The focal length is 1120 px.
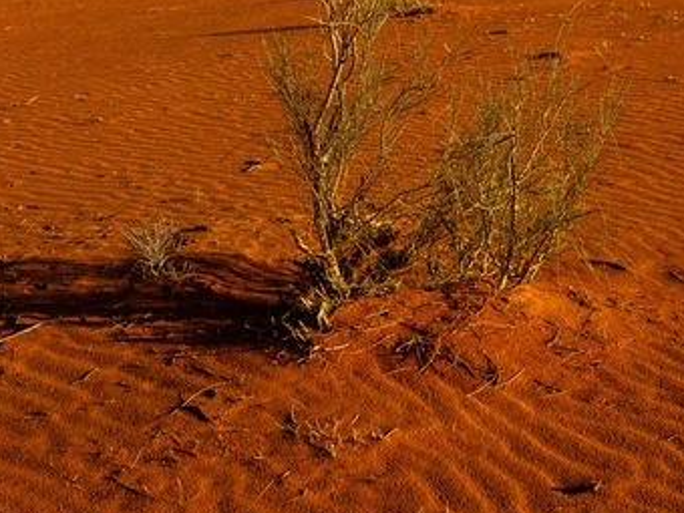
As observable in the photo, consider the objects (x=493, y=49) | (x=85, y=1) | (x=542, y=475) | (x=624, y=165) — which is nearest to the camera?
(x=542, y=475)

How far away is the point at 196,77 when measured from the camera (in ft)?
37.3

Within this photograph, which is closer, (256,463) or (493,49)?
(256,463)

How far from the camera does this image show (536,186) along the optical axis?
561 cm

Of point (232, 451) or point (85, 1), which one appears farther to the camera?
point (85, 1)

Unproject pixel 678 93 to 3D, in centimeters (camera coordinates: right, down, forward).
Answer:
(291, -141, 986)

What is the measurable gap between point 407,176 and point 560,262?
1942 mm

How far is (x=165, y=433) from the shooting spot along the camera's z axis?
4.72m

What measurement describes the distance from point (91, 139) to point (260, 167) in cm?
184

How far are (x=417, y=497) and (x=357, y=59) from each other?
6.96 ft

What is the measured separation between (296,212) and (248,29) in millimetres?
6735

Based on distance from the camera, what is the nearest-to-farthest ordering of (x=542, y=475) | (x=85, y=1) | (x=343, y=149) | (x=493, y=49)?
1. (x=542, y=475)
2. (x=343, y=149)
3. (x=493, y=49)
4. (x=85, y=1)

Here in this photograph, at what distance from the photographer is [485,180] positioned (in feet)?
17.9

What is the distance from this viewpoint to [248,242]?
6709mm

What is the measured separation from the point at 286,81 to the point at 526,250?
4.74 ft

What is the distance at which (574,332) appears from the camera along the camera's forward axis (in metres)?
5.50

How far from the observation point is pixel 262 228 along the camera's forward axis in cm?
700

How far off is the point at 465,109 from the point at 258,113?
188 cm

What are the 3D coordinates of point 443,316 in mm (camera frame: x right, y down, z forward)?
(484, 287, 5442)

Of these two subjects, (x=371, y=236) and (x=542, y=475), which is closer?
(x=542, y=475)

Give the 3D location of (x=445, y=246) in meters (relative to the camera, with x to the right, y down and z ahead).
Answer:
(0.54, -0.05, 5.97)

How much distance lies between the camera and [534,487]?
174 inches

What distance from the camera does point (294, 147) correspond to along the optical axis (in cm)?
561
